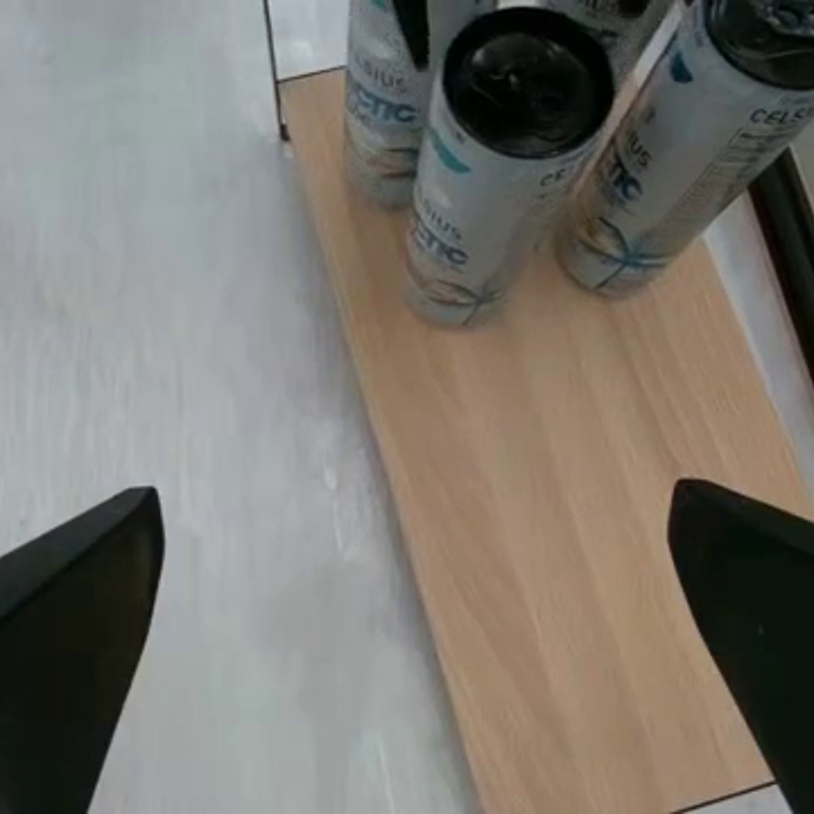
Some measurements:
- How should the jaws travel relative to themselves to get to the label at pixel (487, 193)? No need to be exact.
- 4 cm to the right, 4 cm up, 16 cm forward
- How far to go forward till I'm level with the silver can at pixel (758, 59)? No need to be exact.
- 16 cm
- Relative to my fingertips, how far to the side is the silver can at pixel (758, 59)? No need to be exact.
- 12 cm to the right
- How far above or below the gripper's pointing line is the silver can at pixel (758, 59) in the wrist camera image? No need to be exact.
- 8 cm up
